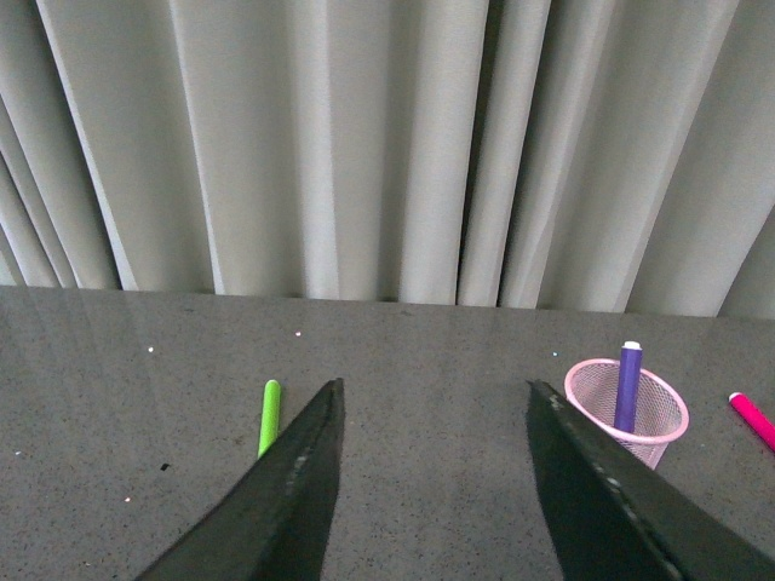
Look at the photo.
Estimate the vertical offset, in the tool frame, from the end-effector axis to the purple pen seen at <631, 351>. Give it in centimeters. Down by 16.8cm.
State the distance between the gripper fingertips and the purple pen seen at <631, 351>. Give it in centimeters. 35.4cm.
